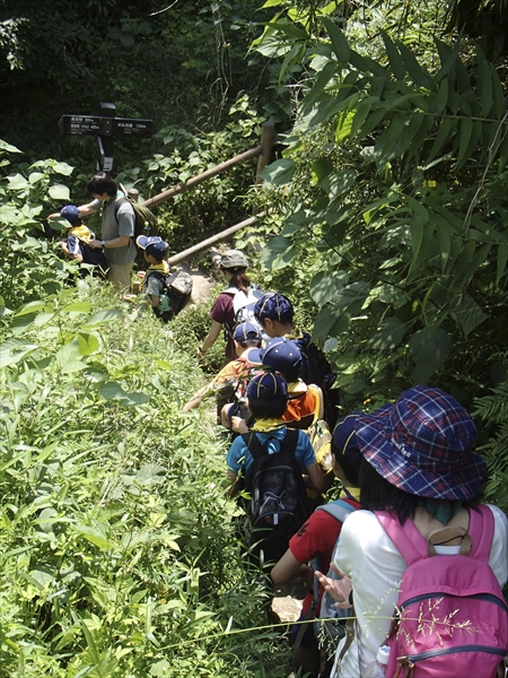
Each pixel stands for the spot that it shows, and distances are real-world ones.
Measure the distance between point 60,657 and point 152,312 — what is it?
13.1 ft

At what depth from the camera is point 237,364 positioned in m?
4.28

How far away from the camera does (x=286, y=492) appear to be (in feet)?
11.2

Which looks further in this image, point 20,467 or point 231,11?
point 231,11

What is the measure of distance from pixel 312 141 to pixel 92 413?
238 centimetres

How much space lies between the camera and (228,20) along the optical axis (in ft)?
33.9

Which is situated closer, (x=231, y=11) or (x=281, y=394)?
(x=281, y=394)

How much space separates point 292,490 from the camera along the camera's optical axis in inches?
135

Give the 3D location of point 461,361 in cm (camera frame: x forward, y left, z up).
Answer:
(392, -108, -11)

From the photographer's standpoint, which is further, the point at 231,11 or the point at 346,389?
the point at 231,11

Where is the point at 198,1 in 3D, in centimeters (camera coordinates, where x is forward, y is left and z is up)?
(1106, 82, 497)

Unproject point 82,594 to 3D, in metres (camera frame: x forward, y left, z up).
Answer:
(2.35, 0.54, -0.80)

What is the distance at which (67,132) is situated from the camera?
7332 millimetres

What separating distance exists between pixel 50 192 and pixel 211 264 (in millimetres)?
4745

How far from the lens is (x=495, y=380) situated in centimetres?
346

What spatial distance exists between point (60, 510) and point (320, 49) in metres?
1.90

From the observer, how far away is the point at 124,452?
2.81 m

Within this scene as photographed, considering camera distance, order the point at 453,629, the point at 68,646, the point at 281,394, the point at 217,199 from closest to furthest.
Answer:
the point at 453,629 < the point at 68,646 < the point at 281,394 < the point at 217,199

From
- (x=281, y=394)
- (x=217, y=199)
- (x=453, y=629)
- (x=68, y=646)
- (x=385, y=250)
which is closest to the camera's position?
(x=453, y=629)

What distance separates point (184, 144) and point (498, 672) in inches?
347

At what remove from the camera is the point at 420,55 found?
470 cm

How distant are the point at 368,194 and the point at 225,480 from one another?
6.41 ft

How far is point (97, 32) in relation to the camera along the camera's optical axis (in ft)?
35.8
